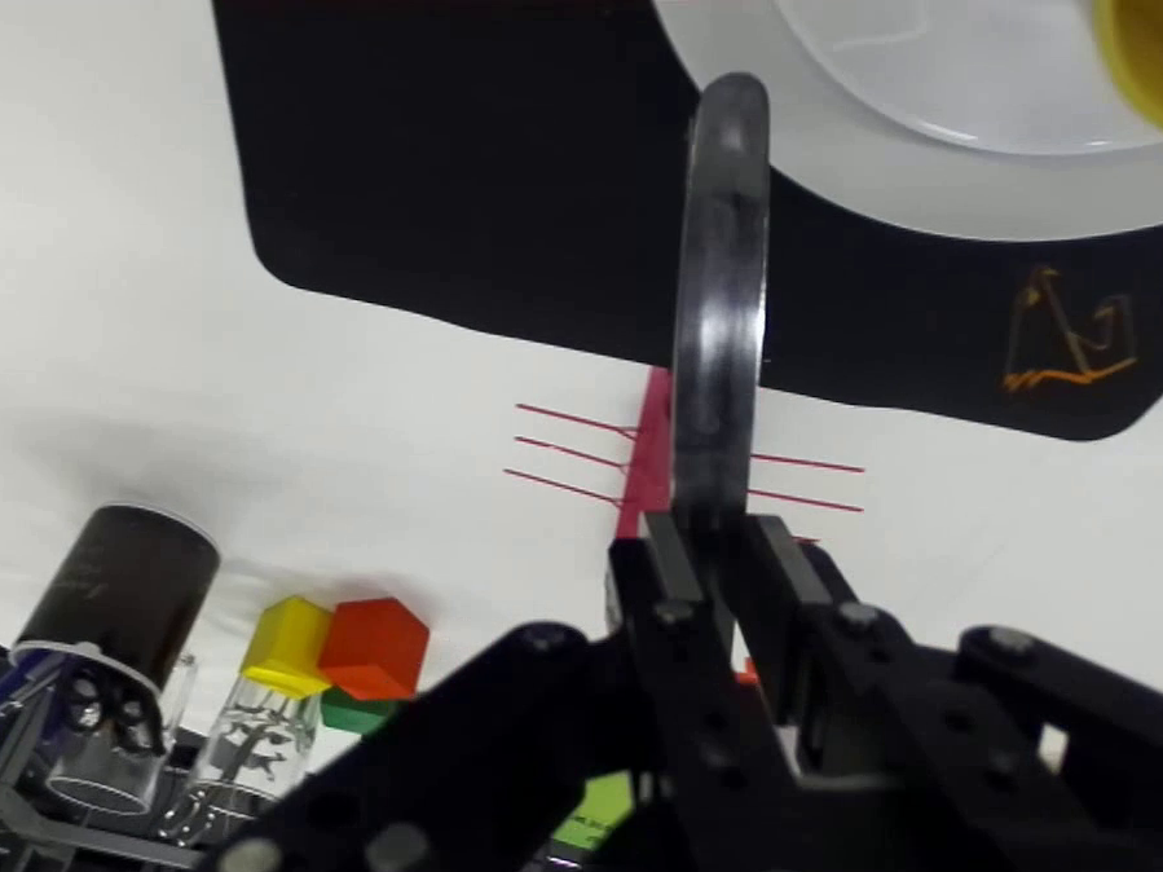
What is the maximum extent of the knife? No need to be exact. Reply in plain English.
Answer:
It measures roughly 8 centimetres.
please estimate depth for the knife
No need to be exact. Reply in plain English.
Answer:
Estimated at 16 centimetres.
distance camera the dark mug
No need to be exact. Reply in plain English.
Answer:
It's 53 centimetres away.
